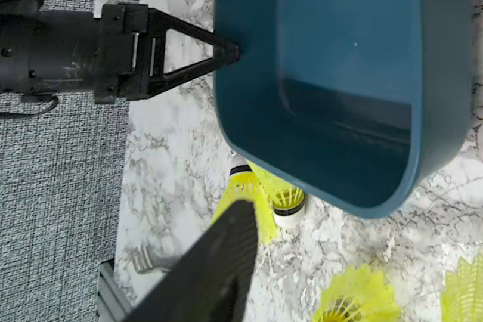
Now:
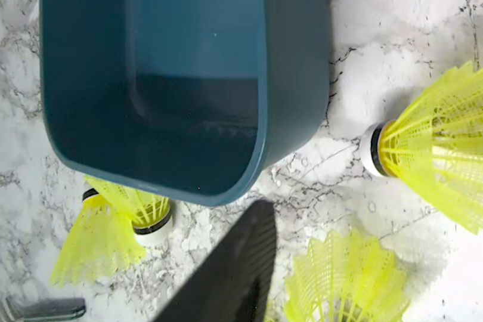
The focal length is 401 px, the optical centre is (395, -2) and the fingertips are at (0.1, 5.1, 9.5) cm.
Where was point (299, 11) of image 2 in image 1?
[449, 35]
